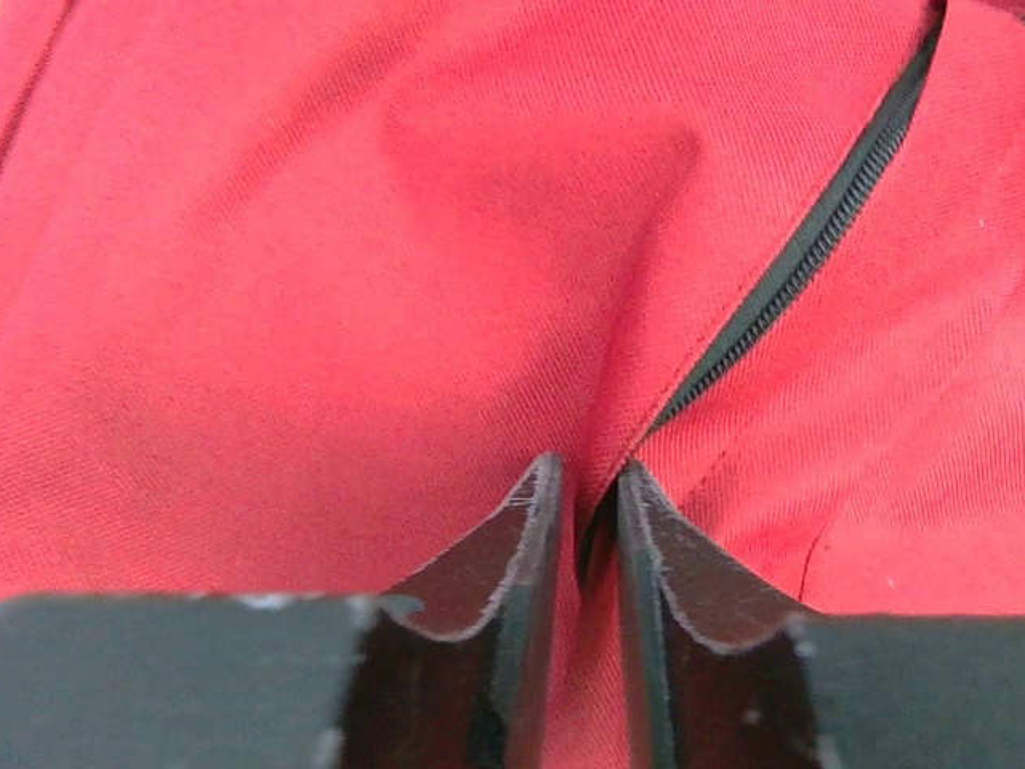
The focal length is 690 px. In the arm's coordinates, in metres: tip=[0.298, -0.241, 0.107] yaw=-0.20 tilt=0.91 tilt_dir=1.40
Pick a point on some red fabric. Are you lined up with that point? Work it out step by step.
Red fabric: at (338, 249)
Going straight down, the gripper lands at: (587, 471)
Gap right in the picture ≈ -0.057 m
Gap up in the picture ≈ 0.048 m
Picture right, in the arm's axes = (cos(yaw), sin(yaw)) = (cos(-0.20), sin(-0.20)) = (0.980, -0.199)
Picture up, in the arm's axes = (-sin(yaw), cos(yaw)) = (0.199, 0.980)
Move = gap right × picture right + gap up × picture up = -0.057 × (0.980, -0.199) + 0.048 × (0.199, 0.980) = (-0.046, 0.058) m
New position = tip + move = (0.298, -0.241) + (-0.046, 0.058) = (0.252, -0.183) m
Distance to move = √((-0.046)² + 0.058²) = 0.074 m
Lined up (within 0.02 m)? 0.074 ≥ 0.02, so no
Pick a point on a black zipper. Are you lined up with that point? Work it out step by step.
Black zipper: at (819, 233)
Going straight down, the gripper lands at: (587, 471)
Gap right in the picture ≈ 0.047 m
Gap up in the picture ≈ 0.050 m
Picture right, in the arm's axes = (cos(yaw), sin(yaw)) = (cos(-0.20), sin(-0.20)) = (0.980, -0.199)
Picture up, in the arm's axes = (-sin(yaw), cos(yaw)) = (0.199, 0.980)
Move = gap right × picture right + gap up × picture up = 0.047 × (0.980, -0.199) + 0.050 × (0.199, 0.980) = (0.056, 0.040) m
New position = tip + move = (0.298, -0.241) + (0.056, 0.040) = (0.354, -0.201) m
Distance to move = √(0.056² + 0.040²) = 0.069 m
Lined up (within 0.02 m)? 0.069 ≥ 0.02, so no
